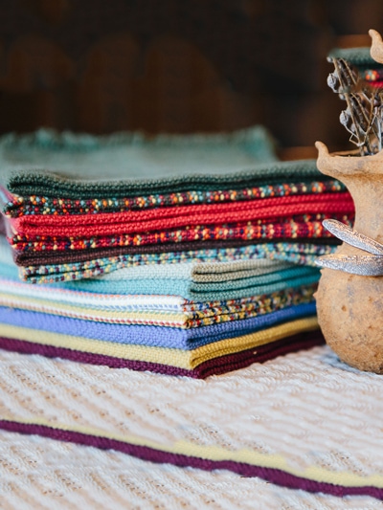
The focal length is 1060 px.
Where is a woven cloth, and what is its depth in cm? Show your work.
Pixel: (160, 199)
Opposite edges: (5, 210), (344, 188)
Apparent size = sqrt((344 - 5)**2 + (210 - 188)**2) = 340 px
True size ~ 20.0 cm
Distance from the camera = focal length * true size / apparent size = 1060 * 20.0 / 340 = 62.4 cm
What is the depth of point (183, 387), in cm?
58.0
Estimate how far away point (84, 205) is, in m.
0.61
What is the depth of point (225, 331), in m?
0.61
